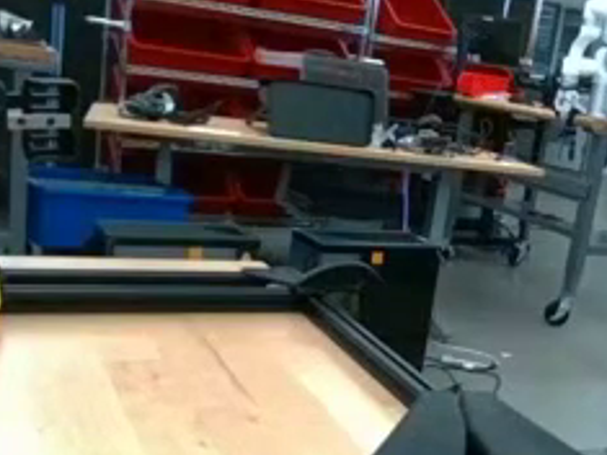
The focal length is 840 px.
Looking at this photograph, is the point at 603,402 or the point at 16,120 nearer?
the point at 16,120

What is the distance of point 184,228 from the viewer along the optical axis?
7.582 feet

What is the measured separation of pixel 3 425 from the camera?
52.3 centimetres

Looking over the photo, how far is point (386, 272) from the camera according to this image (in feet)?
7.671

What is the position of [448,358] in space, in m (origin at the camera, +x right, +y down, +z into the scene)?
(0.507, 0.455, 2.856)

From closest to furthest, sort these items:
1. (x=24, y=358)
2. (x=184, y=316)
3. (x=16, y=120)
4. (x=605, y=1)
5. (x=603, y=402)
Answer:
(x=16, y=120)
(x=24, y=358)
(x=184, y=316)
(x=603, y=402)
(x=605, y=1)

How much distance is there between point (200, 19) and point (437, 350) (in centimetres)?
151.9

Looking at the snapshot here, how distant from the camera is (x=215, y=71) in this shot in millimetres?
3174

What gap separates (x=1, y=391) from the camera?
568 mm

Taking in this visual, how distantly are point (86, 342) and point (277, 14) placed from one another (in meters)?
2.731

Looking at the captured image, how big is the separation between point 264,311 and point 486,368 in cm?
215.1

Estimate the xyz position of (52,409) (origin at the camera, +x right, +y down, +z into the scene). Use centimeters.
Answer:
(-16.1, 11.9, 55.0)

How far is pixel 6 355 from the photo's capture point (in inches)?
24.89

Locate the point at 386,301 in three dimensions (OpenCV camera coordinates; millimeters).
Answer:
(236, 208, 2323)

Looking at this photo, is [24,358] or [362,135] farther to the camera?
[362,135]

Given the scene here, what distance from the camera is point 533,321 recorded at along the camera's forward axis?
3401 millimetres

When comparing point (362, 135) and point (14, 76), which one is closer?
point (14, 76)

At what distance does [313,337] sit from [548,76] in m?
3.449

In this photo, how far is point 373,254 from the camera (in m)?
2.390

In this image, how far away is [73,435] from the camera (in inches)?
20.52

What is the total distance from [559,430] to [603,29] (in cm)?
171.5

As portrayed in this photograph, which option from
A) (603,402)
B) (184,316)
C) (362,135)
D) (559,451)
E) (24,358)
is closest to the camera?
(559,451)

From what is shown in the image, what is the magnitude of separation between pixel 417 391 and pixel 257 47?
281.9 centimetres
